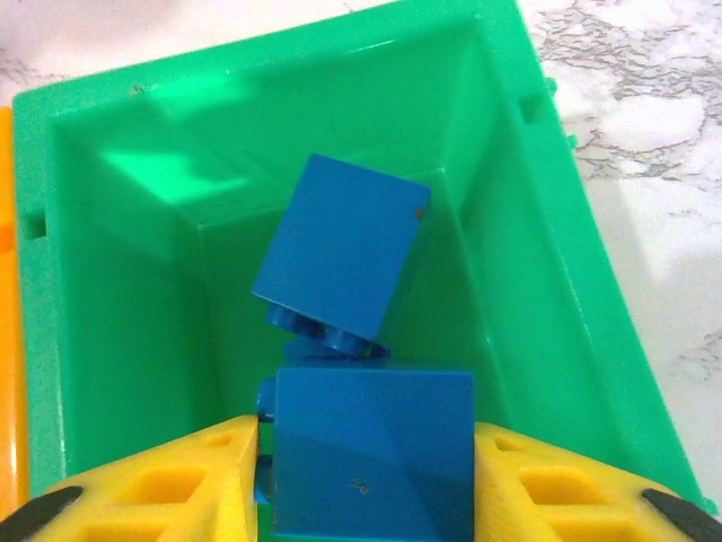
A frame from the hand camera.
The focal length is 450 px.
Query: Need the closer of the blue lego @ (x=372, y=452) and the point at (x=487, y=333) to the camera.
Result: The blue lego @ (x=372, y=452).
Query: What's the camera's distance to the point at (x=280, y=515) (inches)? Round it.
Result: 3 in.
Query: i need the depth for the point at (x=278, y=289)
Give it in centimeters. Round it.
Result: 10 cm.
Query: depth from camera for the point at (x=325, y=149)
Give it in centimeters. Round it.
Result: 14 cm.
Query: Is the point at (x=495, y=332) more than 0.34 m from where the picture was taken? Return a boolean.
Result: False
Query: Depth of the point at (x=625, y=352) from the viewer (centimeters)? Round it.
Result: 8 cm.
